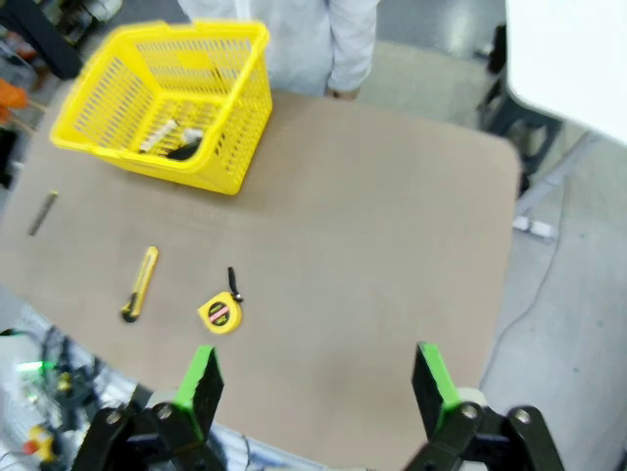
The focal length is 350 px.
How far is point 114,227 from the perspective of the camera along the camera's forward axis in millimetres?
630

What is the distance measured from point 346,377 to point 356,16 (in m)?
0.649

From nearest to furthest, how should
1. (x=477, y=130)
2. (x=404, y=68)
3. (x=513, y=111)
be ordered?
1. (x=513, y=111)
2. (x=477, y=130)
3. (x=404, y=68)

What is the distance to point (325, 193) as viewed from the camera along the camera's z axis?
575 millimetres

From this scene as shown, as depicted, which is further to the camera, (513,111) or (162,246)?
(513,111)

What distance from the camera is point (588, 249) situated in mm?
1298

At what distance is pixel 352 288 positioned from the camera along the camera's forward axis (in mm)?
533

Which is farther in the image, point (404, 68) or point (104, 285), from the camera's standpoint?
point (404, 68)

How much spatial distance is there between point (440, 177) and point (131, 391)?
77.6cm

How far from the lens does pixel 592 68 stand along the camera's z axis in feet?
1.875

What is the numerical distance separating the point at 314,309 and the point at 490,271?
27.9 centimetres

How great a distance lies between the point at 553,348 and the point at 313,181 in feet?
4.352

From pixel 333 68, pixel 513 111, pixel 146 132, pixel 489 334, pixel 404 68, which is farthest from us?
pixel 404 68

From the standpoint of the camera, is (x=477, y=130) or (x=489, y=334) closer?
(x=489, y=334)

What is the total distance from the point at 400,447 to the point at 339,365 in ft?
0.528

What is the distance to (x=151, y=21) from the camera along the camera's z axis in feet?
6.748

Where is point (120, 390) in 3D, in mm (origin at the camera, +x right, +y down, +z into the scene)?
(-449, 337, 699)

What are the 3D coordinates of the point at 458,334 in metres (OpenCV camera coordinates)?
(0.216, 0.133, 0.492)

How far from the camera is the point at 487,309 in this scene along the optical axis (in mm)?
493

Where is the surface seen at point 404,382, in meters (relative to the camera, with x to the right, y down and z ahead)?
(0.133, 0.201, 0.488)

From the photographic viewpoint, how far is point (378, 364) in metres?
0.500

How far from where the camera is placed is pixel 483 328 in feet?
1.601

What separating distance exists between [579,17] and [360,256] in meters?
0.907
